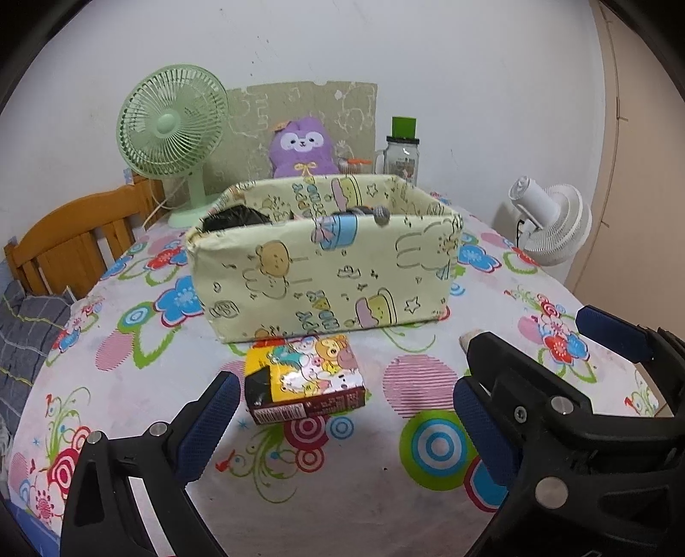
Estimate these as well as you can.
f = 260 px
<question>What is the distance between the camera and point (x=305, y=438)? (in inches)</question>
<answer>It's about 5.7 in away.</answer>
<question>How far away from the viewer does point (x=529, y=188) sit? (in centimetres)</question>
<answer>The camera is 54.6 cm from point (x=529, y=188).</answer>
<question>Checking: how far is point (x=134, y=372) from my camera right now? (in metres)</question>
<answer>Around 0.172 m.</answer>
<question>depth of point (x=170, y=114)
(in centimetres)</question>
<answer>Roughly 27.3 cm.</answer>
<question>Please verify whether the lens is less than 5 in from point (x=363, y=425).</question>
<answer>No</answer>
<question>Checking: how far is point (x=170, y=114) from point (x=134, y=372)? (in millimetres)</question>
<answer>approx 387 mm</answer>
